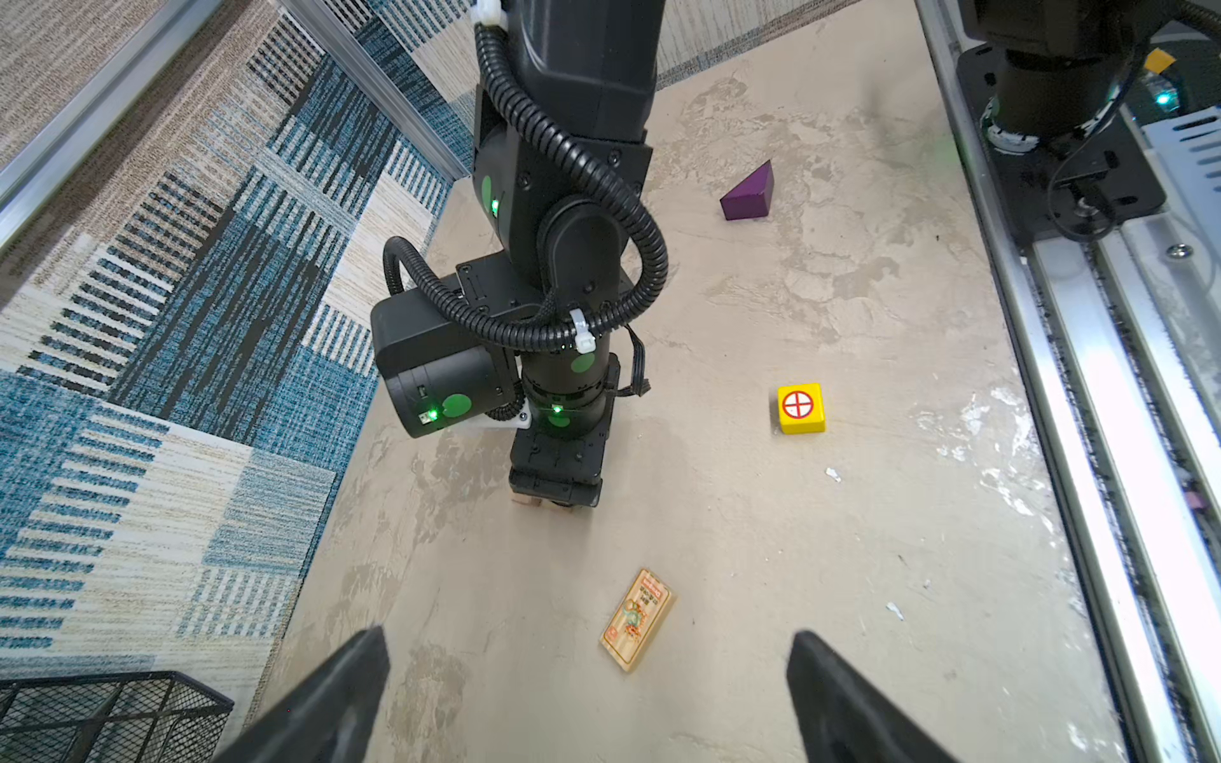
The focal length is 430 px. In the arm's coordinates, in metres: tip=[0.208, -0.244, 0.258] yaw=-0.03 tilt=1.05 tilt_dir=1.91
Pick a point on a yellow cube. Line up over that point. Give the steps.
Yellow cube: at (799, 401)
Going straight down, the gripper lands at: (781, 604)
Error right in the image: about 0.038 m
Error up in the image: about 0.125 m
Image right, in the arm's axes = (cos(yaw), sin(yaw)) = (cos(-0.03), sin(-0.03)) = (1.000, -0.030)
Image up, in the arm's axes = (-sin(yaw), cos(yaw)) = (0.030, 1.000)
Move = error right * image right + error up * image up = 0.038 * (1.000, -0.030) + 0.125 * (0.030, 1.000) = (0.042, 0.124) m
Goal = tip + move = (0.208, -0.244) + (0.042, 0.124) = (0.250, -0.120) m
Length of the move = sqrt(0.042^2 + 0.124^2) = 0.131 m
Lined up before moving (within 0.02 m)? 0.131 >= 0.02, so no
